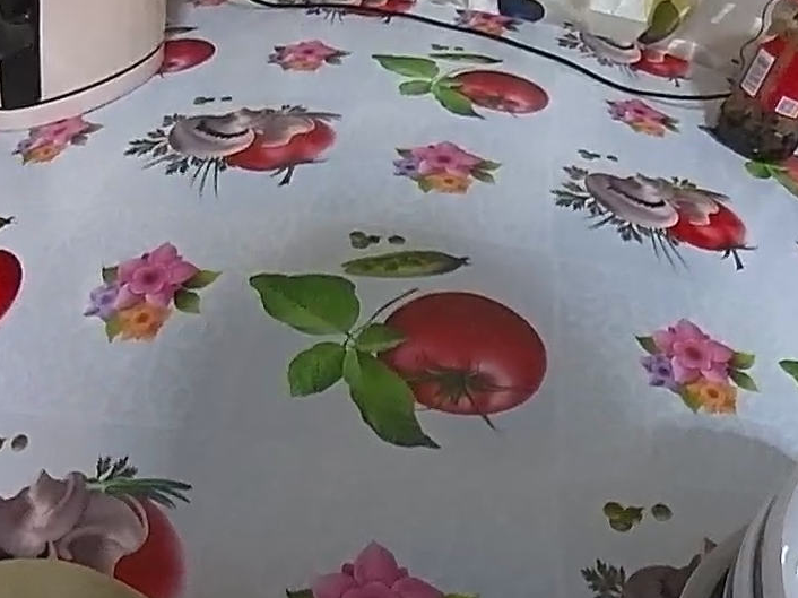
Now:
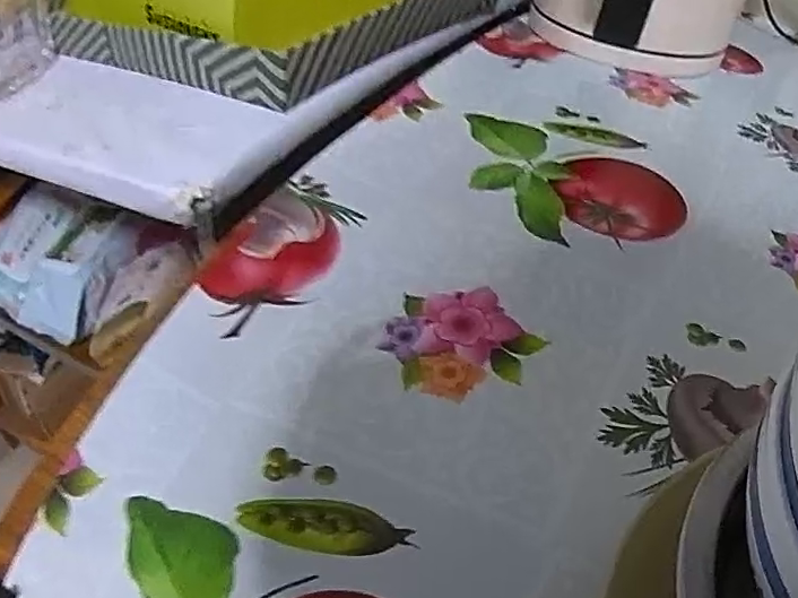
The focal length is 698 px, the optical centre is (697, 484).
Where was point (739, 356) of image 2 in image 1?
[18, 456]
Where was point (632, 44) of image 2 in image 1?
[38, 97]
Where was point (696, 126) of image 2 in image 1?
[80, 165]
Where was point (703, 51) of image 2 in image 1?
[123, 66]
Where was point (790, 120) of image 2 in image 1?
[207, 106]
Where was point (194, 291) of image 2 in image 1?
out of view
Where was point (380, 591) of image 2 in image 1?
out of view
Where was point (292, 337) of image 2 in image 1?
out of view
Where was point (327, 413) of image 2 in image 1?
out of view
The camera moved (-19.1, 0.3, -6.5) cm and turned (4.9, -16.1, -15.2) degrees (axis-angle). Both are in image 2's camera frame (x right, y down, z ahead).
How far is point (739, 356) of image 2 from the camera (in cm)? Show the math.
Match in image 1: (18, 456)
Lens distortion: too large to triangulate
Estimated depth ≈ 27.8 cm
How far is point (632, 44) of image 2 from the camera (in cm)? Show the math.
Match in image 1: (38, 97)
Lens distortion: too large to triangulate
Estimated depth ≈ 37.7 cm
